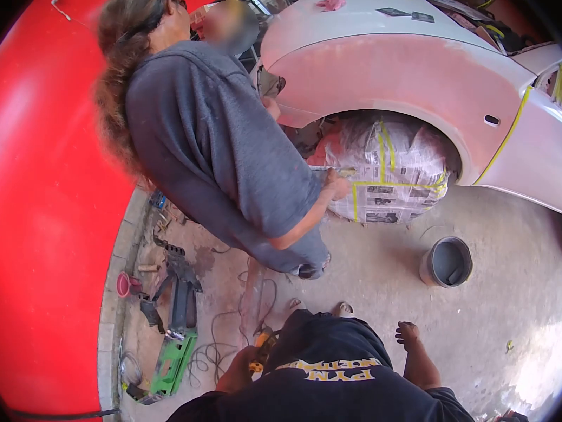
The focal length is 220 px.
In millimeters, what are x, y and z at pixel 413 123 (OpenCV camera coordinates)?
(607, -407, 790)

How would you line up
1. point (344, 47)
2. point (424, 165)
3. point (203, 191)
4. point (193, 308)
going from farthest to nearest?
point (193, 308) → point (424, 165) → point (344, 47) → point (203, 191)

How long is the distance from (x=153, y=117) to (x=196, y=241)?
1838 mm

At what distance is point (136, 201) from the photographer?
189.6 cm

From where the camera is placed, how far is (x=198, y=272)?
172.5 centimetres

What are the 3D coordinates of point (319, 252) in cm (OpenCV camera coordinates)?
(11.7, 12.5, 63.1)

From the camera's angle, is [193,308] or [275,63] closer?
[275,63]

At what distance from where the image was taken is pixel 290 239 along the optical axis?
1.274 feet

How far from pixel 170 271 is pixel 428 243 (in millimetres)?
2042

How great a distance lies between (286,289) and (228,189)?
134.7cm

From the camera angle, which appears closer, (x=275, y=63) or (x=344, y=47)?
(x=344, y=47)

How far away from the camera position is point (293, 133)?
2.073m

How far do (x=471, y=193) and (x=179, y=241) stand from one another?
2.631m

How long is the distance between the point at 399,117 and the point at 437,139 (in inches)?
8.37

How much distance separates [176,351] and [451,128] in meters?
2.138

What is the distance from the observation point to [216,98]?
0.660 feet

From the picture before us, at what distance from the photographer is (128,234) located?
1930mm

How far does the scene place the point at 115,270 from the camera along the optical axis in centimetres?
168.1

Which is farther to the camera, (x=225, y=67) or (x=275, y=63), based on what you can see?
(x=275, y=63)

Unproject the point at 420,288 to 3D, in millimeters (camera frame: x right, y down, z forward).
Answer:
(974, 525, 1194)

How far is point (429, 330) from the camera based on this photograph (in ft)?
3.404

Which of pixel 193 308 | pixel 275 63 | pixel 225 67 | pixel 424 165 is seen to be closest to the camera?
pixel 225 67

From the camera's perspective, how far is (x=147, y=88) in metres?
0.187
